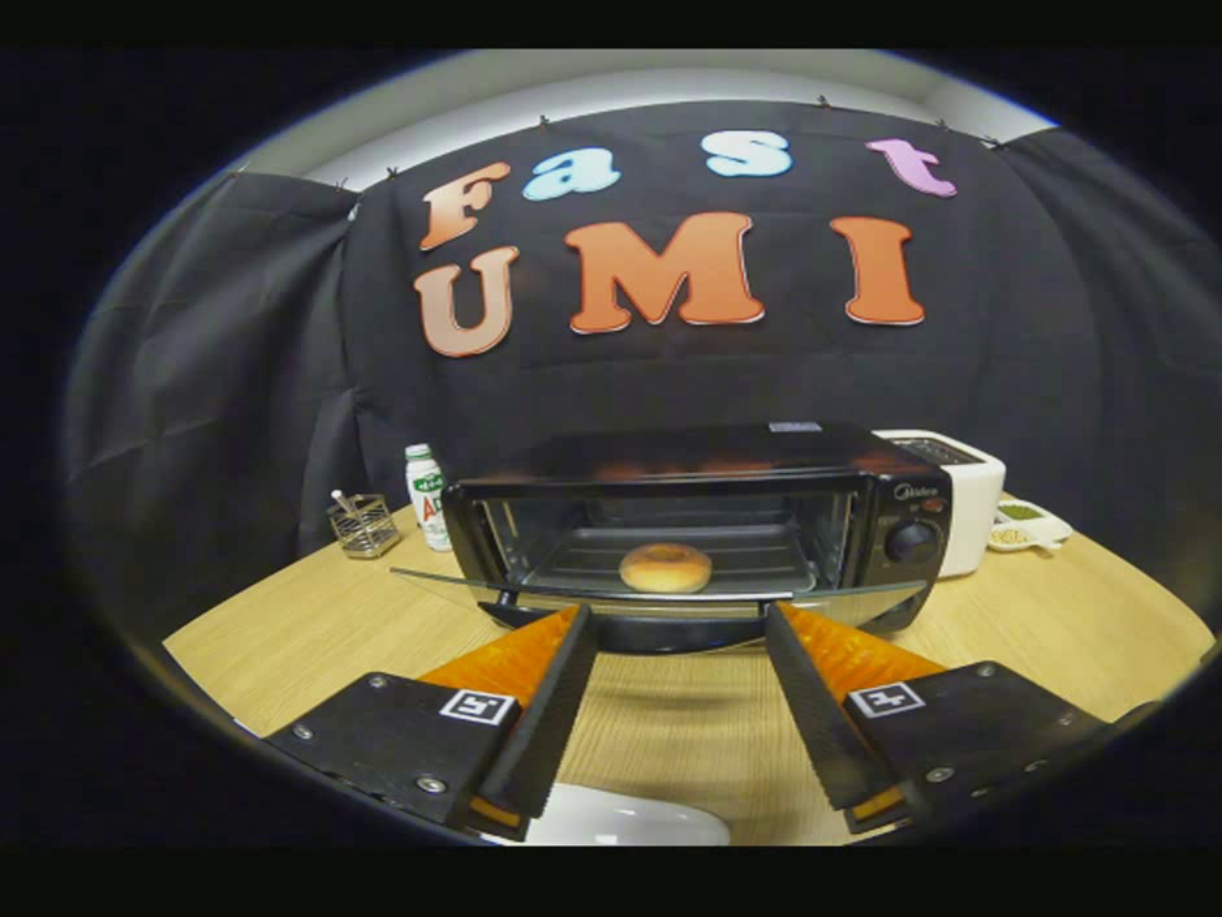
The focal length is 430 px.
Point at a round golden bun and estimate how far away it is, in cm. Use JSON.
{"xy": [666, 568], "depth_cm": 33.5}
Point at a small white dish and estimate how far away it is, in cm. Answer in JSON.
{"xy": [1027, 526], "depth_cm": 45.8}
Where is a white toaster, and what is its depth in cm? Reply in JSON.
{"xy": [962, 500], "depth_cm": 35.6}
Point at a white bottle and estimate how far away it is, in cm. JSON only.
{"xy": [427, 499], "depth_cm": 57.5}
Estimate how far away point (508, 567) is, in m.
0.334
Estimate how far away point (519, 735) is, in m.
0.069
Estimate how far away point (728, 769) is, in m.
0.204
